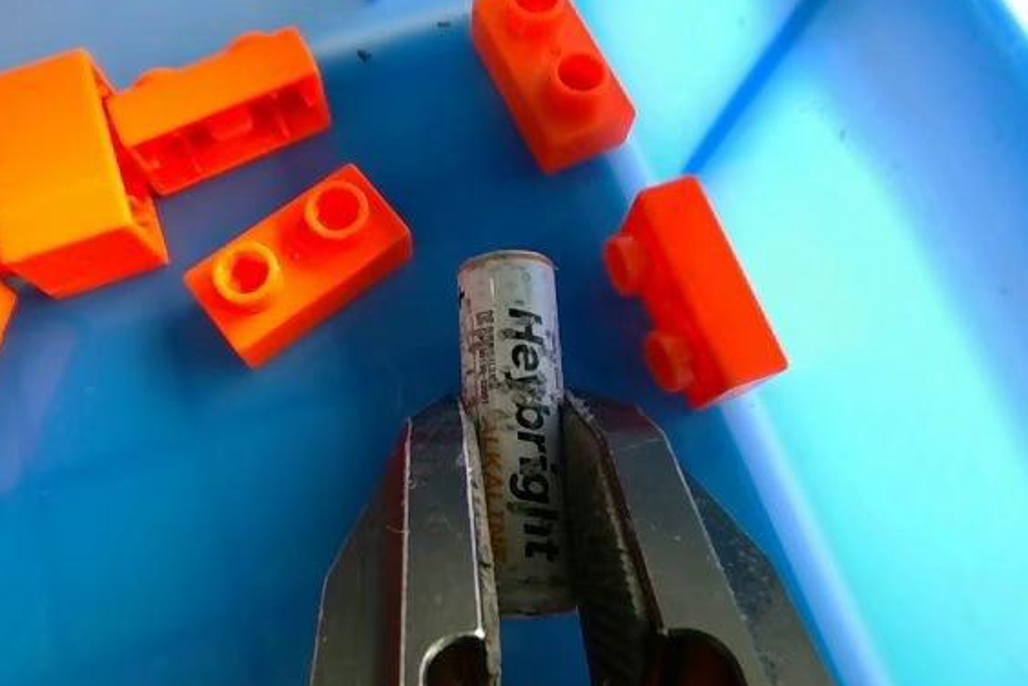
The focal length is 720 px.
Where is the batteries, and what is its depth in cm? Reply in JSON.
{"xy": [514, 415], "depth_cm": 9.1}
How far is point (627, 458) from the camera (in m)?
0.076
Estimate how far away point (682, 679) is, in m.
0.060
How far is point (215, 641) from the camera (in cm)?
10.1
